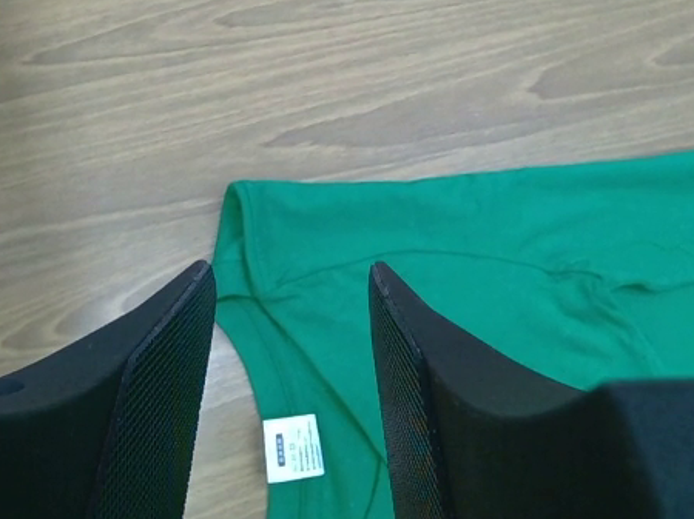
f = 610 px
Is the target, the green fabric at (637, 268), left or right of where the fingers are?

Right.

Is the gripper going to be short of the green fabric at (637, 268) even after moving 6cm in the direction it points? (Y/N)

Y.

